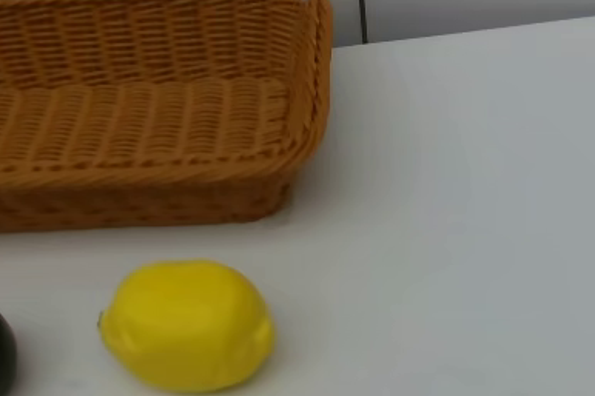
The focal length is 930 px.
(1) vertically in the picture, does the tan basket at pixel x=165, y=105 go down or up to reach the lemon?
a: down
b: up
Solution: a: down
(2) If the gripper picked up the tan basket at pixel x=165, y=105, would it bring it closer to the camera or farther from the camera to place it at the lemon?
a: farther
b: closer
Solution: b: closer
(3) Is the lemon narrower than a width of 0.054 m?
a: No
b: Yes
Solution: a: No
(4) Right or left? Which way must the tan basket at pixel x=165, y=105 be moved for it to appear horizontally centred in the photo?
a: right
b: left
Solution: a: right
